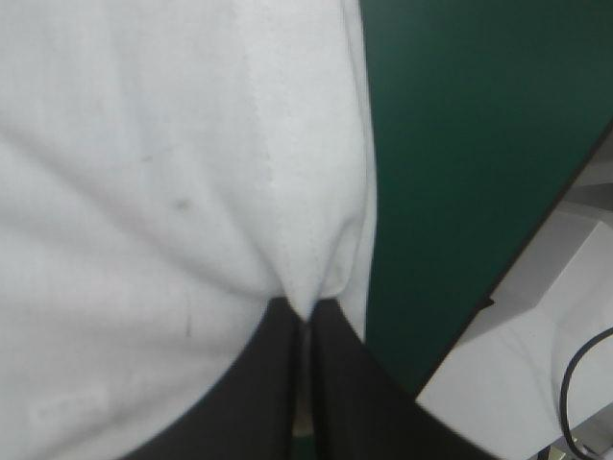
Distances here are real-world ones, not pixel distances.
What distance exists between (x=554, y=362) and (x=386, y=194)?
0.276m

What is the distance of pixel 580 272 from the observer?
33.5 centimetres

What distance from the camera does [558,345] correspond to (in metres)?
0.339

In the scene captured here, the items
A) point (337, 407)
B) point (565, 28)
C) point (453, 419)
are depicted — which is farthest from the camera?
point (453, 419)

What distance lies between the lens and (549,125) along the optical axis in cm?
12.8

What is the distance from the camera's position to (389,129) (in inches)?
4.76

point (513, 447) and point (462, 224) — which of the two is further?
point (513, 447)

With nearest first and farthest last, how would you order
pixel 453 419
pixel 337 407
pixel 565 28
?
pixel 337 407 → pixel 565 28 → pixel 453 419

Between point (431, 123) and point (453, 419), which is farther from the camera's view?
point (453, 419)

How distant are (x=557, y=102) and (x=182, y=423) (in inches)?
4.67

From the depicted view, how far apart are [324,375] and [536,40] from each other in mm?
99

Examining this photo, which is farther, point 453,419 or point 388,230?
point 453,419

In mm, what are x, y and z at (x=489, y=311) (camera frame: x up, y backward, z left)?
(-57, -338, -128)

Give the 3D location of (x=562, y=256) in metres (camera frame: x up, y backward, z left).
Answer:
(-0.018, -0.337, -0.178)

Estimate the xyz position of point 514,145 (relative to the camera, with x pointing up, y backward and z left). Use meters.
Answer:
(0.023, -0.128, -0.056)

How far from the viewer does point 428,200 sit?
0.421 ft

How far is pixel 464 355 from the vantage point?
306 mm

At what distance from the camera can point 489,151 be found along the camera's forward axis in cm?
12.7

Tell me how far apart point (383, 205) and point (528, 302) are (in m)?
0.259

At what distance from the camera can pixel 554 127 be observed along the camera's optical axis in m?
0.128

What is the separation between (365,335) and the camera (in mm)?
138

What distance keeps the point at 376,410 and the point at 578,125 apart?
3.99 inches

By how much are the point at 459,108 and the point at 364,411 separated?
83 mm
